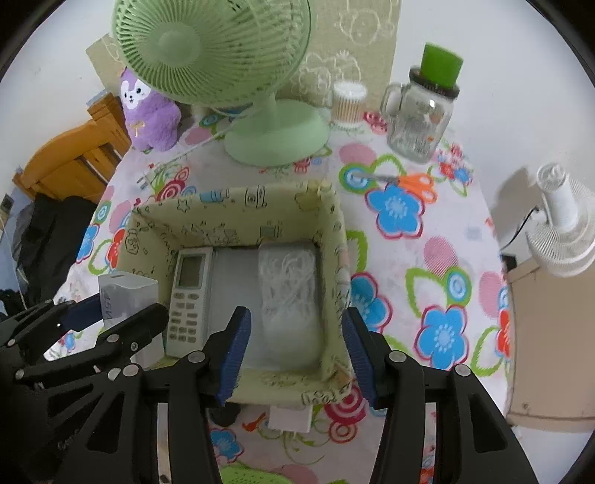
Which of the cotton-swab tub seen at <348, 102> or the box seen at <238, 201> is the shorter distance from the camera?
box
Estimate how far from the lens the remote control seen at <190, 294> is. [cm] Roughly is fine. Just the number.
22
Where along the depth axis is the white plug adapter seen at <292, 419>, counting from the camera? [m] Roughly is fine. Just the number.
0.17
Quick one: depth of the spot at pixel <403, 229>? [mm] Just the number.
263
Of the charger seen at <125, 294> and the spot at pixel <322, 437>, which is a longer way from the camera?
spot at pixel <322, 437>
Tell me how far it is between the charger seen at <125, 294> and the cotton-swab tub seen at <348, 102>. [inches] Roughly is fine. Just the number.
14
